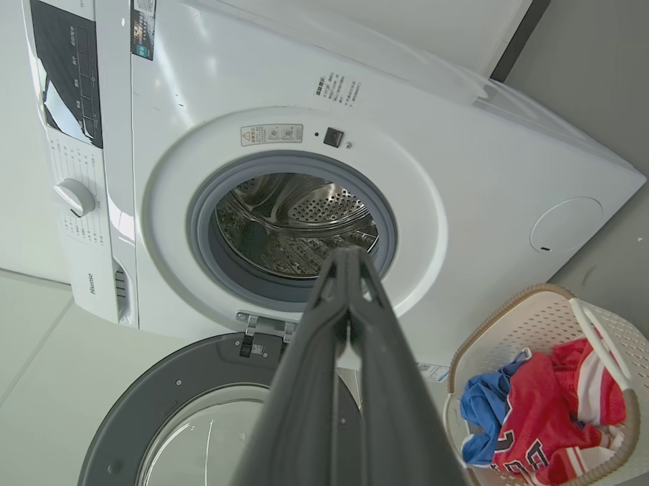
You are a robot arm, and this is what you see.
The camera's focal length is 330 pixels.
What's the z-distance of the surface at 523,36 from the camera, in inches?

Roughly 32.6 inches.

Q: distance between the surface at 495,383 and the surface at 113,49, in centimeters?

67.9 centimeters or so.

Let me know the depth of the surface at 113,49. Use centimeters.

It's 36.7 centimeters away.

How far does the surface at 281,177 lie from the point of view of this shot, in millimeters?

It's roughly 892 millimeters from the lens.

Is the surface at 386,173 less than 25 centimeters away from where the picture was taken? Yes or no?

No.

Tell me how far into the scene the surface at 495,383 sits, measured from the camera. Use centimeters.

Roughly 51.3 centimeters.

